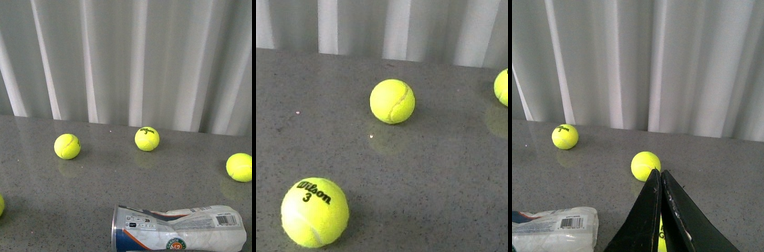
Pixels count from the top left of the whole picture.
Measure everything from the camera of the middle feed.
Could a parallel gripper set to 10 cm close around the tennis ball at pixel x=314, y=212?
yes

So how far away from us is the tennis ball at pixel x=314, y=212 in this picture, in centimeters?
about 34.9 cm

